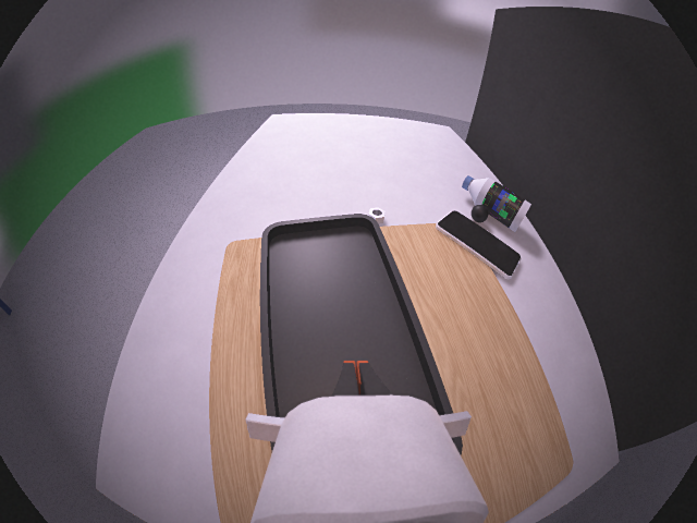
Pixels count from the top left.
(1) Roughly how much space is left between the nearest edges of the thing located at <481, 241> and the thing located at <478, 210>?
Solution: Approx. 1 centimetre
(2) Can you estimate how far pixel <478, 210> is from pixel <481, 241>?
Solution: Approx. 7 centimetres
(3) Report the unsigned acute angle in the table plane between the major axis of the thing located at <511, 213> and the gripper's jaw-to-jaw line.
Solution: Approx. 47 degrees
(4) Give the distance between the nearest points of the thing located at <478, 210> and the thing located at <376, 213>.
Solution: Approx. 17 centimetres
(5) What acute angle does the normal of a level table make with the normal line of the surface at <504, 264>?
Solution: Approx. 0 degrees
